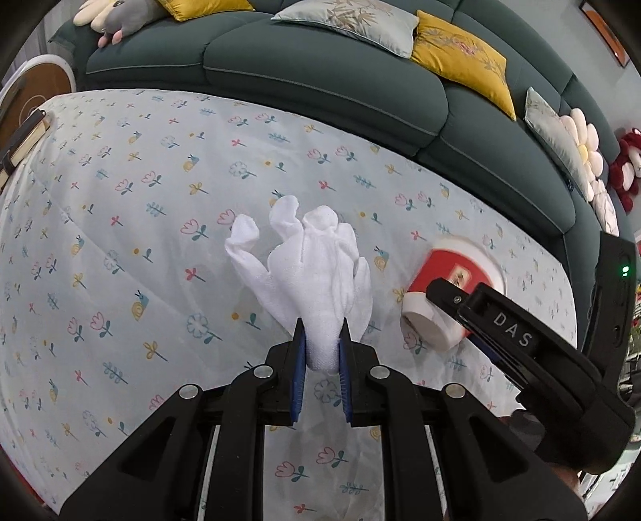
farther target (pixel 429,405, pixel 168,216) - pixel 168,216
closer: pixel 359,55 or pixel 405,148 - pixel 359,55
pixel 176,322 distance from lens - 14.5 cm
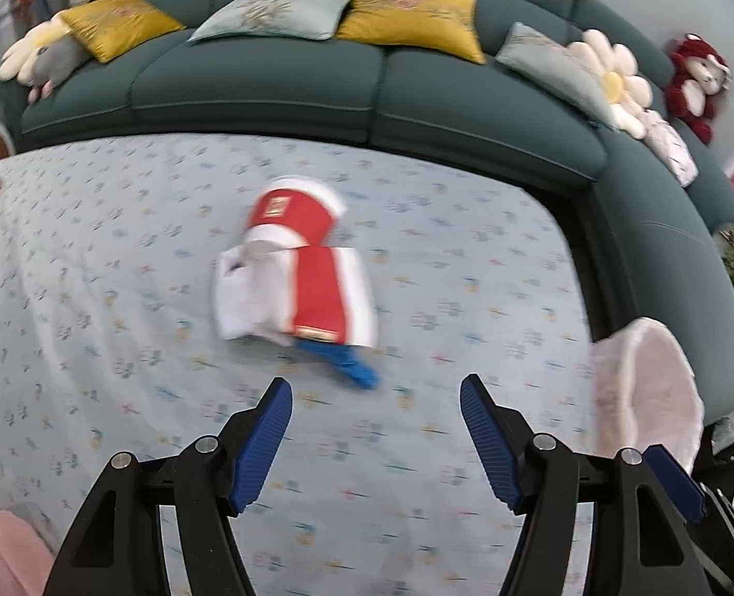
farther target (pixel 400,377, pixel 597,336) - pixel 597,336
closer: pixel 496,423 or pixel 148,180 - pixel 496,423
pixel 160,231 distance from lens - 28.2 cm
